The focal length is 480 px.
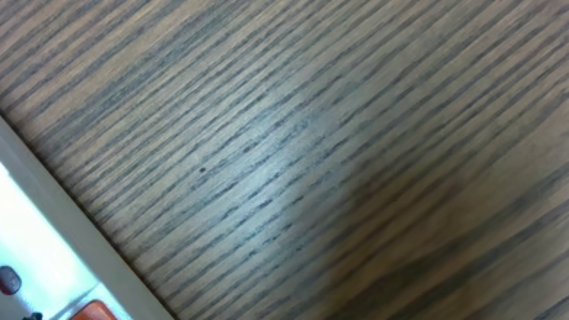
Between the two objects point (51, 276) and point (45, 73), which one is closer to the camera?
point (51, 276)

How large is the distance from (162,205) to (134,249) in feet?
0.05

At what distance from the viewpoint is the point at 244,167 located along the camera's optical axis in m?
0.12

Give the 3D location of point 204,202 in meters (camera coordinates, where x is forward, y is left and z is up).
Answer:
(0.125, 0.021, -0.011)

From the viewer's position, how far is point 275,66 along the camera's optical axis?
0.13 m

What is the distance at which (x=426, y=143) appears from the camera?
11.9 cm

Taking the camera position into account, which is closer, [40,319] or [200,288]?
[40,319]

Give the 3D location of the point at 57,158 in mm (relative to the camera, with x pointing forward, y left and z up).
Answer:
(132, 62, 0)

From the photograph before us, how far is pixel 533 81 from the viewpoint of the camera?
0.383ft

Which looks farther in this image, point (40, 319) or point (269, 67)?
point (269, 67)

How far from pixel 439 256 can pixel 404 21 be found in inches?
2.38

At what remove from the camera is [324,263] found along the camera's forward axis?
120 millimetres

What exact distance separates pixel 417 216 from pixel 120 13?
97 mm

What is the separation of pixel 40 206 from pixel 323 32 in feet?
0.27

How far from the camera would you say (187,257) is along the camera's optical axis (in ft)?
0.41

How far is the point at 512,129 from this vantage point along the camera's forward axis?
4.58 inches

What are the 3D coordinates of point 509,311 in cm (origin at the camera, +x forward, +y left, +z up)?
(11.3, -5.6, -3.7)

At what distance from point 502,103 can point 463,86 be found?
0.01 meters

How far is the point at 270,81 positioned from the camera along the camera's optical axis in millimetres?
126

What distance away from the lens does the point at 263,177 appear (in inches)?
4.87
